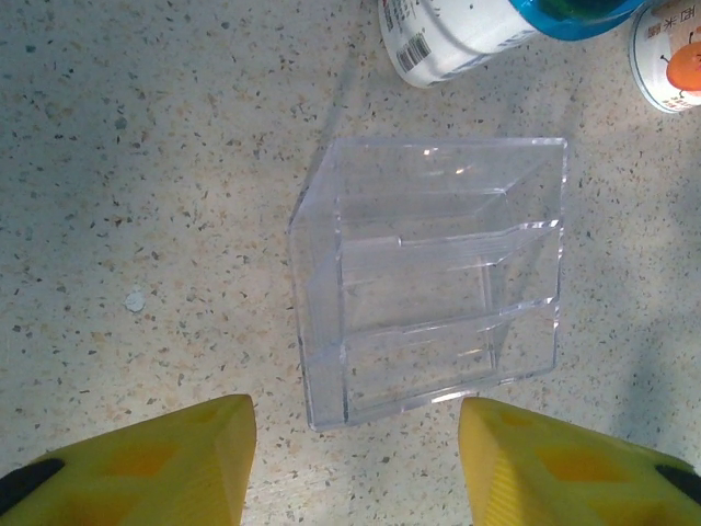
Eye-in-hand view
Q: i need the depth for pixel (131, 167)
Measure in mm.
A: approx. 170 mm
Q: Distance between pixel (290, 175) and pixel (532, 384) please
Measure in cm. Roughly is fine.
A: approx. 18 cm
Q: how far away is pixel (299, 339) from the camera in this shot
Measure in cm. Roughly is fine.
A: approx. 19 cm
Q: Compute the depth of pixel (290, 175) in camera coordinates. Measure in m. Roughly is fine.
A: approx. 0.19 m
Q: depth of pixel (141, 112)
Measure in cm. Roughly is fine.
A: approx. 17 cm
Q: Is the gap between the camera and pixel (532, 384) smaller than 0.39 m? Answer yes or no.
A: yes
